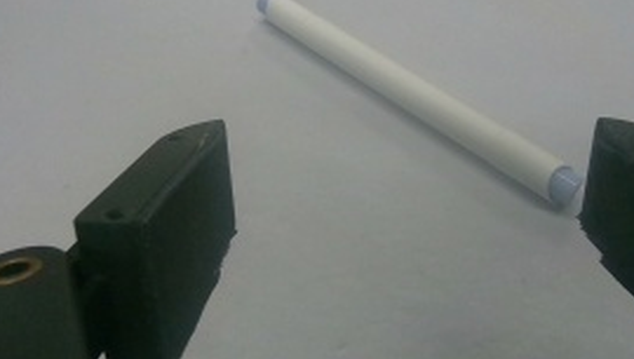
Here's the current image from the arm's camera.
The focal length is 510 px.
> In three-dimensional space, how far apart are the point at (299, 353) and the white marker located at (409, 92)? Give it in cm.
about 9.3 centimeters
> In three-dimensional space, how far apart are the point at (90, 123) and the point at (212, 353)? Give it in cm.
about 10.4 centimeters
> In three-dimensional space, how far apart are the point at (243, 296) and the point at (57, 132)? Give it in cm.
about 10.2 centimeters
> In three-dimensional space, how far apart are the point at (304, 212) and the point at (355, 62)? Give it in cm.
about 6.2 centimeters
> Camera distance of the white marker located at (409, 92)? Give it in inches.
about 6.9 inches
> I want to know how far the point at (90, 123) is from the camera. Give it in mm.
about 200 millimeters
